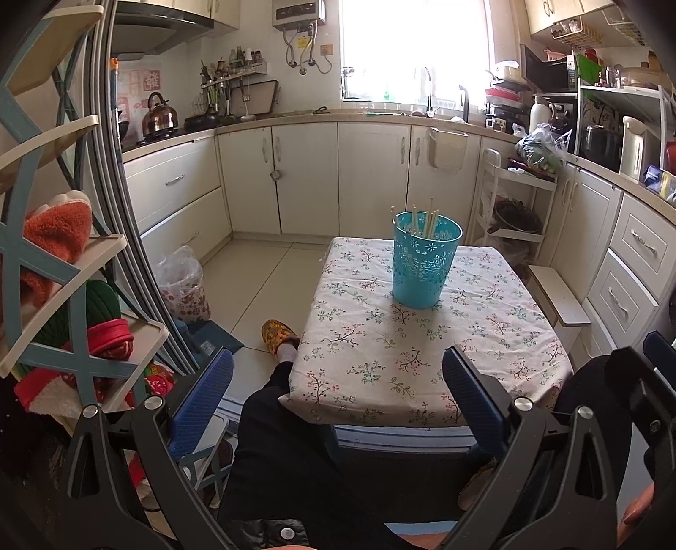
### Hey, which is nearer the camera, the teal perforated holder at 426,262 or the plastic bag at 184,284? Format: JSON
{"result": "teal perforated holder"}

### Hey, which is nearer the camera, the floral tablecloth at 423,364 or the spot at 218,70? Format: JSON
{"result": "floral tablecloth at 423,364"}

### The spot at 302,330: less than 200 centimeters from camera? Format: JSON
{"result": true}

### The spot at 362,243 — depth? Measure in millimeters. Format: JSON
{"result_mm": 707}

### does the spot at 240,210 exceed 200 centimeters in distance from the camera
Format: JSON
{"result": false}

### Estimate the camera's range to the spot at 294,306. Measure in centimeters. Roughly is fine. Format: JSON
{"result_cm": 115}

